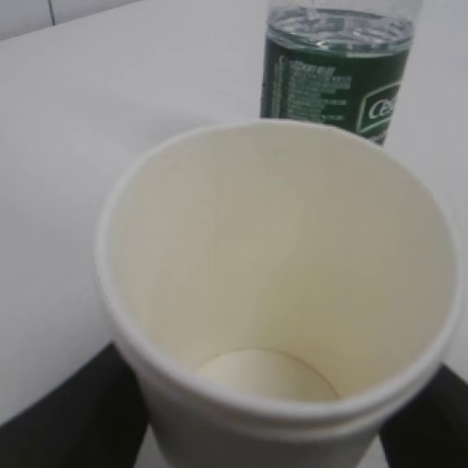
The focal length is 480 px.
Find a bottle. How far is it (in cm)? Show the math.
Location: (335, 53)
Opposite edges: (266, 41), (402, 72)
Apparent size = sqrt((402 - 266)^2 + (72 - 41)^2) = 139 px
True size: about 5.5 cm
Distance = focal length * true size / apparent size = 480 * 5.5 / 139 = 19.0 cm
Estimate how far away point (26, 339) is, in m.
0.17
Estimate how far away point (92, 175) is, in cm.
24.8
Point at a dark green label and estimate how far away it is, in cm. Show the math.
Location: (349, 93)
Opposite edges: (263, 85), (396, 97)
Apparent size = sqrt((396 - 263)^2 + (97 - 85)^2) = 134 px
True size: about 5.4 cm
Distance = focal length * true size / apparent size = 480 * 5.4 / 134 = 19.3 cm
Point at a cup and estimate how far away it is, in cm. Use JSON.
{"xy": [279, 272], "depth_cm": 13.4}
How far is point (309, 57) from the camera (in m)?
0.18
